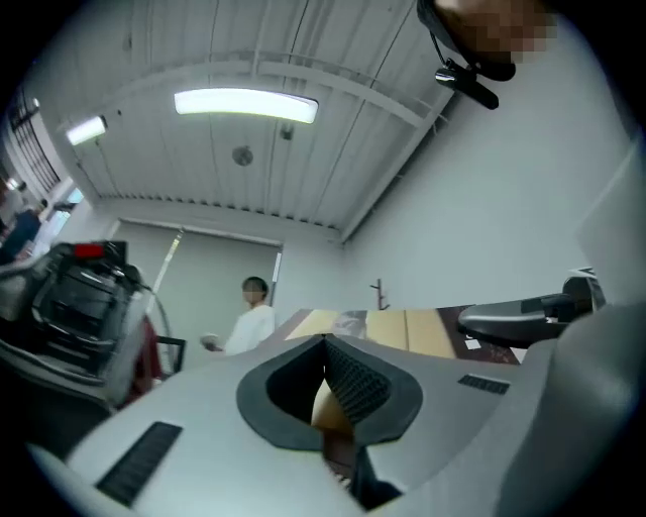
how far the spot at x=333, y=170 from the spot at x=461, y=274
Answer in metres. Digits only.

1.69

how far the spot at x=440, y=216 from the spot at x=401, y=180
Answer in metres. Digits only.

0.77

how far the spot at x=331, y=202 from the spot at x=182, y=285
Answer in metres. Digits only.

2.57

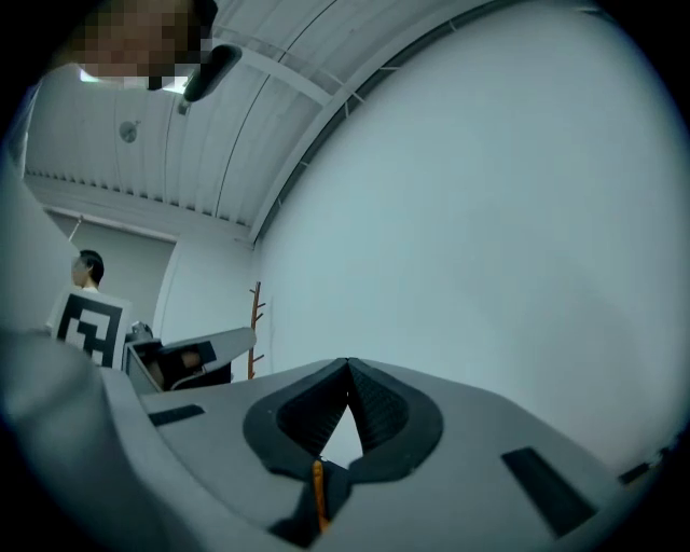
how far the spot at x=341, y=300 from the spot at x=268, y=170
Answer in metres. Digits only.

1.75

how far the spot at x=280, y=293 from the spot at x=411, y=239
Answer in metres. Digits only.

1.02

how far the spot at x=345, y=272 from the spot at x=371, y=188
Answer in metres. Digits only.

0.39

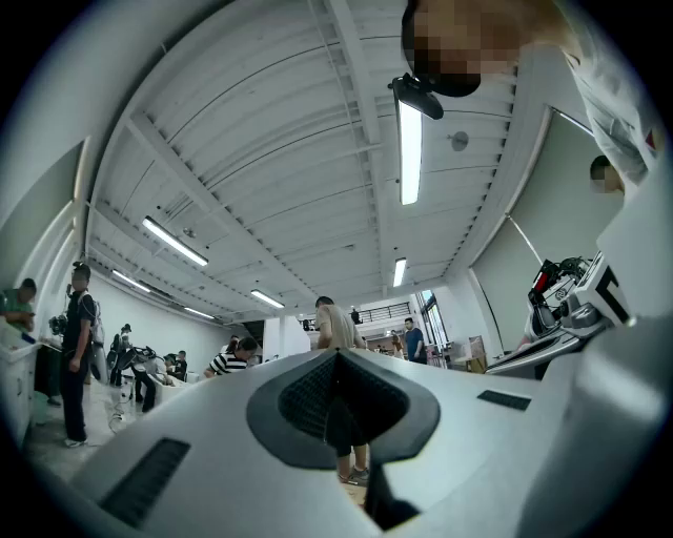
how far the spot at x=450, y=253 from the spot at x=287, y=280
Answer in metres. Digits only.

3.84

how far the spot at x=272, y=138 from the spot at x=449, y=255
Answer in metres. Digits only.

4.14

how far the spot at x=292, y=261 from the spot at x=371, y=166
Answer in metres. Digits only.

2.16

